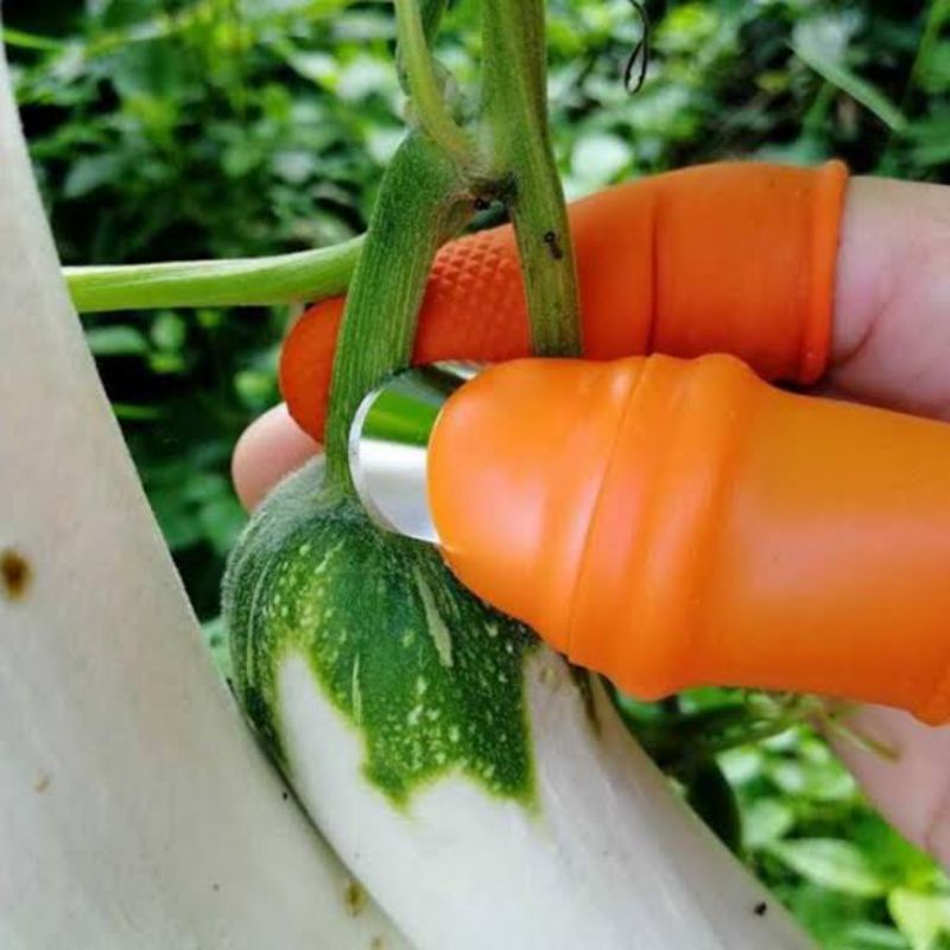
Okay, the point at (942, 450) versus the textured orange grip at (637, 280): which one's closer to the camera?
the point at (942, 450)

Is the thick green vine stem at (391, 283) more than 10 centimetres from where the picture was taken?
yes

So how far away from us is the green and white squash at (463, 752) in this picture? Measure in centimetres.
26.2 centimetres

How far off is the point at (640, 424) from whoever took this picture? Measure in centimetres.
23.2 centimetres

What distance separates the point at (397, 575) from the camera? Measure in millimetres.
263 millimetres

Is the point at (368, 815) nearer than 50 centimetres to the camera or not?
yes

